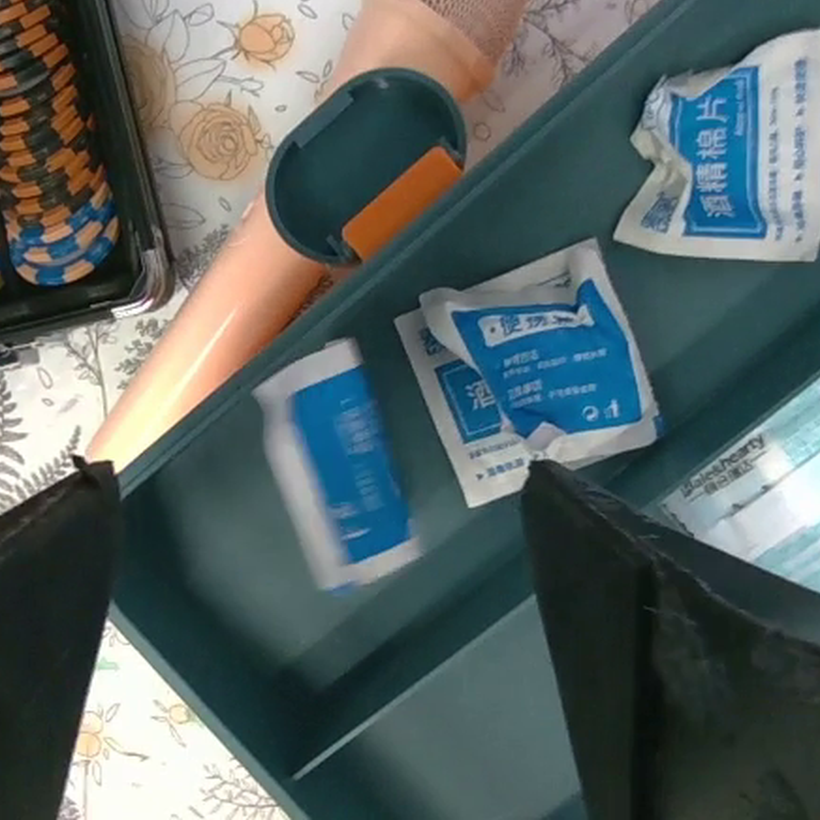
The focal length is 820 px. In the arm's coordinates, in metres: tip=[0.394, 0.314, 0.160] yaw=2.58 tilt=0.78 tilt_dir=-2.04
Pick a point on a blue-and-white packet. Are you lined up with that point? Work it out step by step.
Blue-and-white packet: pixel (730, 134)
Going straight down, the gripper lands at: (337, 441)
Offset right in the image ≈ 0.088 m
Offset up in the image ≈ 0.069 m
Image right, in the arm's axes = (cos(yaw), sin(yaw)) = (cos(2.58), sin(2.58)) = (-0.846, 0.533)
Image up, in the arm's axes = (-sin(yaw), cos(yaw)) = (-0.533, -0.846)
Move = offset right × image right + offset up × image up = 0.088 × (-0.846, 0.533) + 0.069 × (-0.533, -0.846) = (-0.111, -0.011) m
New position = tip + move = (0.394, 0.314) + (-0.111, -0.011) = (0.283, 0.303) m
Length of the move = √((-0.111)² + (-0.011)²) = 0.112 m
Lined up (within 0.02 m)? 0.112 ≥ 0.02, so no
